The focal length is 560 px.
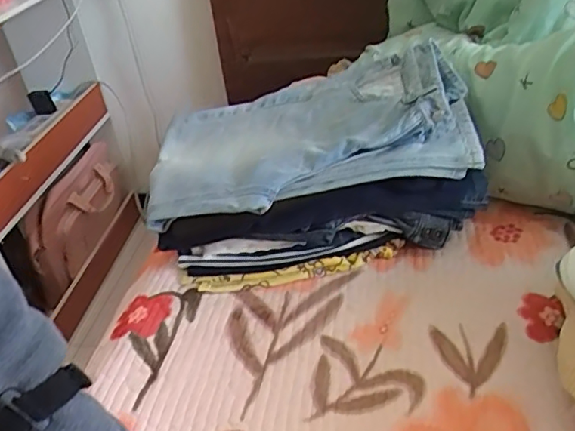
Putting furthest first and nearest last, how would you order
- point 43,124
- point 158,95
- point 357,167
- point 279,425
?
point 158,95
point 43,124
point 357,167
point 279,425

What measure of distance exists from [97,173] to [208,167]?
2.344 feet

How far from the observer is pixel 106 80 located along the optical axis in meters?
1.438

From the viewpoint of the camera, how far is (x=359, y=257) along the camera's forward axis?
85.0cm

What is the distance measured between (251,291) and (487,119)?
0.434 metres

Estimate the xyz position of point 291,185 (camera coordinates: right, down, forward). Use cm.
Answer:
(0.5, -4.2, 78.7)

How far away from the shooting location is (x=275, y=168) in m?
0.794

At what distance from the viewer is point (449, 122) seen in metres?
0.787

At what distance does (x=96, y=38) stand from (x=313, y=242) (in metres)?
0.900

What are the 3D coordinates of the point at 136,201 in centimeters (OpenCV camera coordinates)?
(-44.1, -4.0, 163.8)

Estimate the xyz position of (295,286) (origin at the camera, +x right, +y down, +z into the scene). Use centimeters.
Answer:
(1.2, 10.5, 83.3)

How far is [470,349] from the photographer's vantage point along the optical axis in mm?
703

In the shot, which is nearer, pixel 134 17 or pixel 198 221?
pixel 198 221

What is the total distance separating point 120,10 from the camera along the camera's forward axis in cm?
136.1

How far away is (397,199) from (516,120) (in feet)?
0.708

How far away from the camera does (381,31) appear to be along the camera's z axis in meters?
1.309

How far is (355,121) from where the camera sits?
0.825 m

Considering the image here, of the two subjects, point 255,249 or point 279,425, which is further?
point 255,249

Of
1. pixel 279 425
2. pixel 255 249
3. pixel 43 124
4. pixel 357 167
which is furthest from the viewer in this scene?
pixel 43 124

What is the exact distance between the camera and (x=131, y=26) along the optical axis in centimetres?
136.9

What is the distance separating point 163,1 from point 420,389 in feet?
3.490

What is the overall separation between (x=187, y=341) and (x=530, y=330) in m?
0.454

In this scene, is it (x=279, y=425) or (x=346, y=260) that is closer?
(x=279, y=425)
